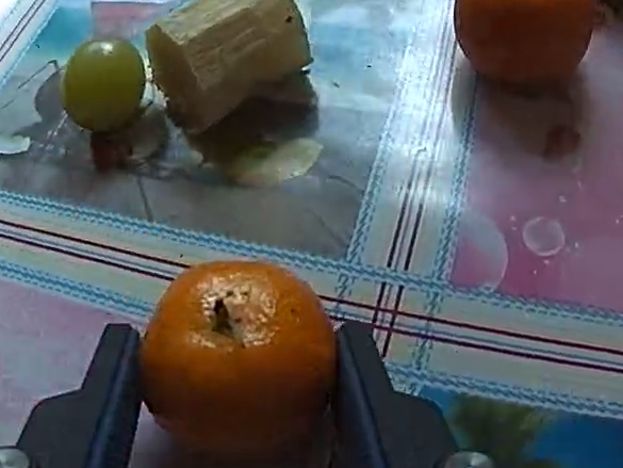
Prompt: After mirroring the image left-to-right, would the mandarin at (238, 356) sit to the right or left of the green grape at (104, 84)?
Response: left

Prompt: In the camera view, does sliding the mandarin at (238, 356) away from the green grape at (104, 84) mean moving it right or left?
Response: right

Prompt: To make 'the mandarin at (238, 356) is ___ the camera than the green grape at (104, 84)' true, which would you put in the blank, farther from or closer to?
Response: closer to

